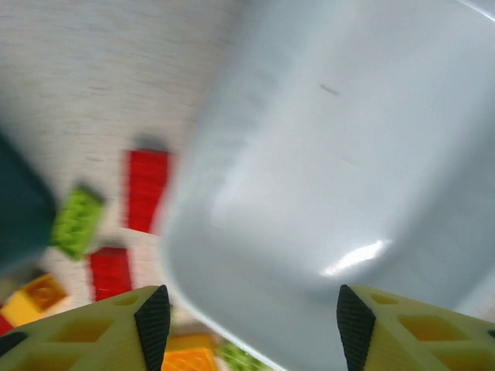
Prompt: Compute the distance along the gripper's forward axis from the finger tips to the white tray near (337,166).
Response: About 0.127 m

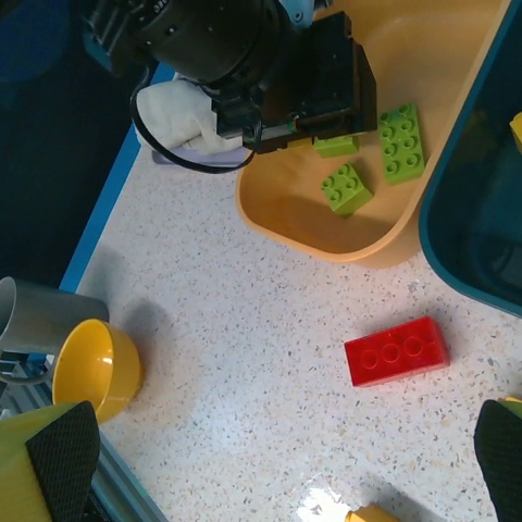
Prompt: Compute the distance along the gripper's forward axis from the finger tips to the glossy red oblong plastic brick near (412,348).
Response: About 0.156 m

